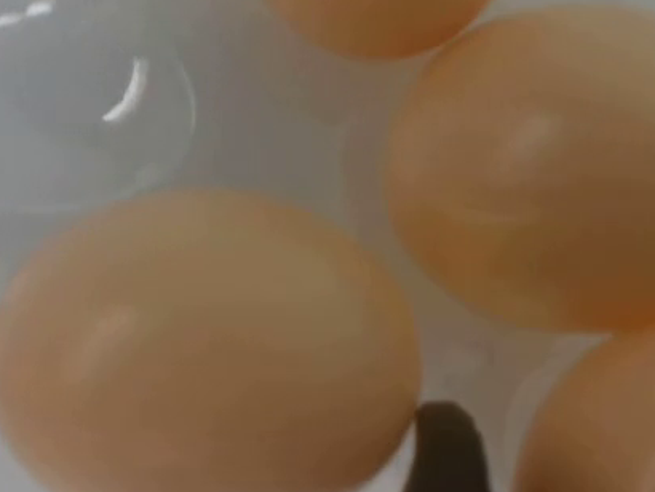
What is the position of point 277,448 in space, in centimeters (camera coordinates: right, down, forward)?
(-0.6, 2.4, 11.3)

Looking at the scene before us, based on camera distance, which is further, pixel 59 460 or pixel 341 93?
pixel 341 93

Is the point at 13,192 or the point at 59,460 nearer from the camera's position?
the point at 59,460

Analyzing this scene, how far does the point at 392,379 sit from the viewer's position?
0.396 feet

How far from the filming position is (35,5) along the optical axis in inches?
6.13

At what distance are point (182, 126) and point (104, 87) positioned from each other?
0.015m

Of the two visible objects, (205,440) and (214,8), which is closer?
(205,440)

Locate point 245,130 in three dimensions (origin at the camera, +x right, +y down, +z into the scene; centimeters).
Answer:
(-1.3, -1.8, 15.0)

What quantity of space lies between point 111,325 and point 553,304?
0.184 feet

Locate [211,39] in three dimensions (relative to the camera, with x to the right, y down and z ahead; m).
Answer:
(-0.018, -0.032, 0.151)

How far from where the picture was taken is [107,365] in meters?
0.113

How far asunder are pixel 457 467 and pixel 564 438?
0.030 meters

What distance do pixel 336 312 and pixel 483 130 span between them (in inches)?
1.19

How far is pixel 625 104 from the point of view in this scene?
121 millimetres

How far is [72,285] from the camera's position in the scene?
118mm

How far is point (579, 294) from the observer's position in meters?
0.124

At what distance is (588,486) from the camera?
4.55 inches

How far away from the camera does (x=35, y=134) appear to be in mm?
152

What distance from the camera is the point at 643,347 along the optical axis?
12.4 cm
